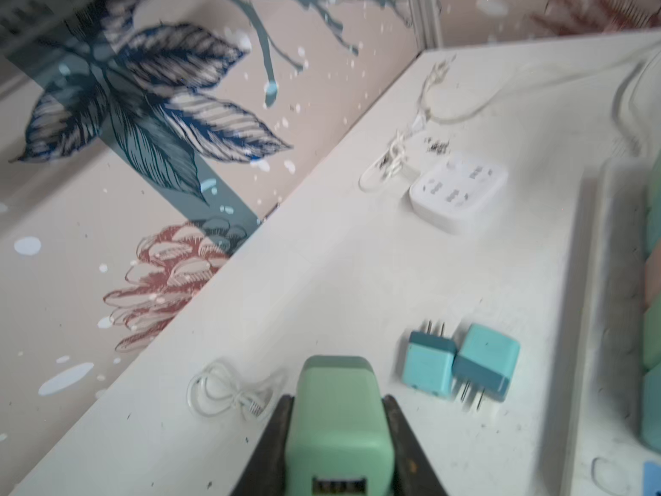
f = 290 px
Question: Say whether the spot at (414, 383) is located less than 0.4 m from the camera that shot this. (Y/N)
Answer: Y.

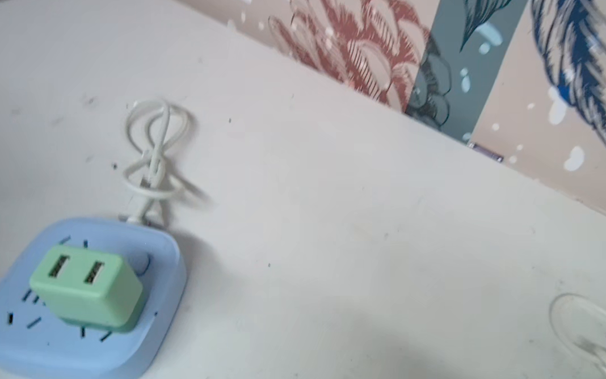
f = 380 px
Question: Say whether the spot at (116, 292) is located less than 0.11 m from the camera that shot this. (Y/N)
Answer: N.

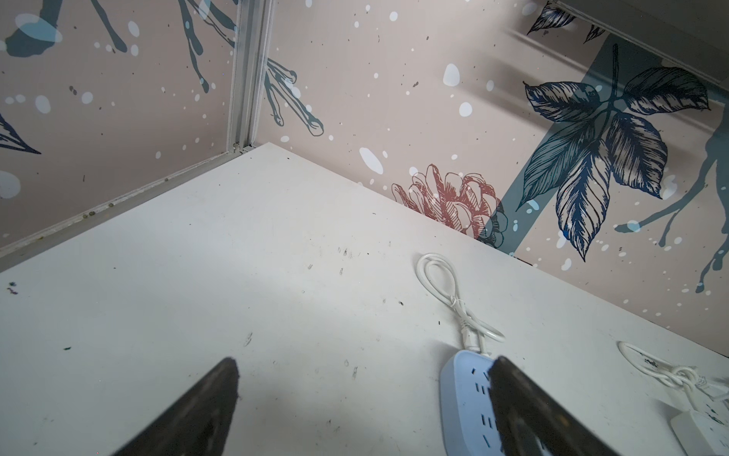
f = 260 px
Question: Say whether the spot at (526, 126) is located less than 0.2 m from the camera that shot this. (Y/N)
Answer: N.

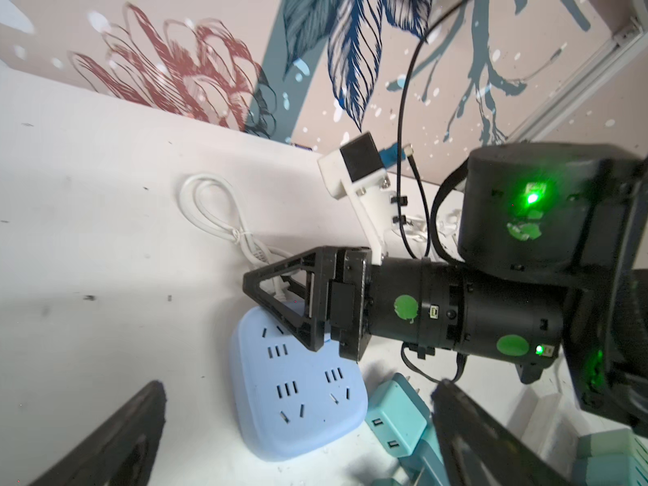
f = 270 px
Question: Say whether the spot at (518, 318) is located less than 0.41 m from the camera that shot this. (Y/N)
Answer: Y.

